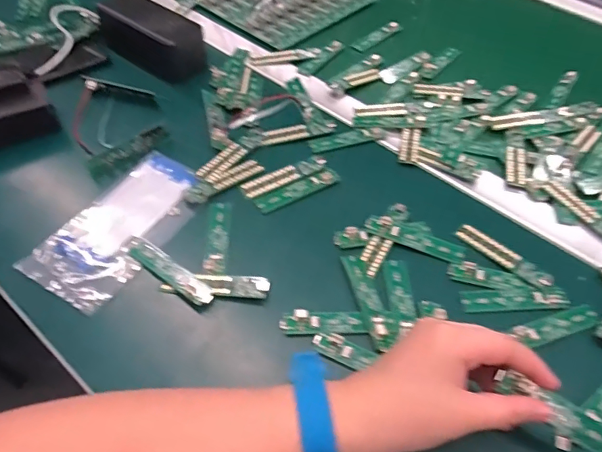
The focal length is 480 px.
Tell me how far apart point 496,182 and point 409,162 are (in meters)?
0.09

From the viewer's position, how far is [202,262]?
15.28 inches

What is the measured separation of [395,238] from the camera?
41.3 cm

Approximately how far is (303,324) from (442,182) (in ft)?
0.69

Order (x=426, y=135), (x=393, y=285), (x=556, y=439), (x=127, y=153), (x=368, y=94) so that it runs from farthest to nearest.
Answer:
(x=368, y=94), (x=426, y=135), (x=127, y=153), (x=393, y=285), (x=556, y=439)

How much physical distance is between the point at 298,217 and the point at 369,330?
0.12 m

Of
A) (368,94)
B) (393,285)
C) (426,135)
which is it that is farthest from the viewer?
(368,94)

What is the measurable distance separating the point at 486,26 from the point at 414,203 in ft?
1.19

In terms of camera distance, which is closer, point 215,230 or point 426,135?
point 215,230

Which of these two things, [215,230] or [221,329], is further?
[215,230]

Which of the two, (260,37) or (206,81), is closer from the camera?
(206,81)

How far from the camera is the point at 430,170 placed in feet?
1.56

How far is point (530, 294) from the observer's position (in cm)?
38.6

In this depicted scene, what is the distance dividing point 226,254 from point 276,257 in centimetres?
4.2

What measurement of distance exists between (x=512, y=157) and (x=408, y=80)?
15.5 centimetres

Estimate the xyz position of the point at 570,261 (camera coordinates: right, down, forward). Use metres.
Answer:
(0.234, 0.031, 0.420)

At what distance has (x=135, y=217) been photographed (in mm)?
414

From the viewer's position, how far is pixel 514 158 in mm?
484

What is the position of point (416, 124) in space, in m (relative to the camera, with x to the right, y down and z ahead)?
(0.120, -0.105, 0.500)

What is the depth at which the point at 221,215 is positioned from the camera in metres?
0.42

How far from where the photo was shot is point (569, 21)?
695mm

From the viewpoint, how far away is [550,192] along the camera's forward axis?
0.46 metres

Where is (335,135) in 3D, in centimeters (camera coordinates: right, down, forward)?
(3.5, -9.3, 49.6)
